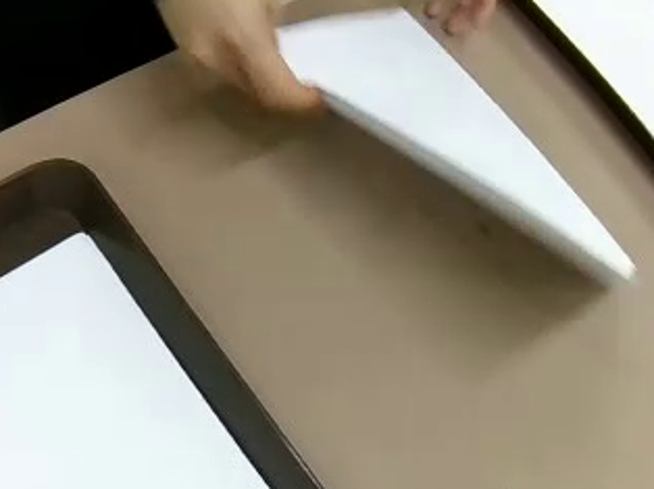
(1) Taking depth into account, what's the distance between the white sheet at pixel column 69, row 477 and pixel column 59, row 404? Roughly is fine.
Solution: I'd say 0.04 meters.
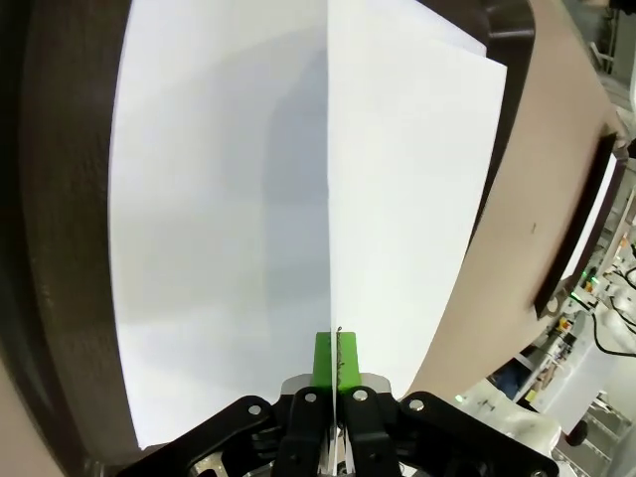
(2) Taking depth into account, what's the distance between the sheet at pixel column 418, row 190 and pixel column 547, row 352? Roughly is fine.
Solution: I'd say 2.47 meters.
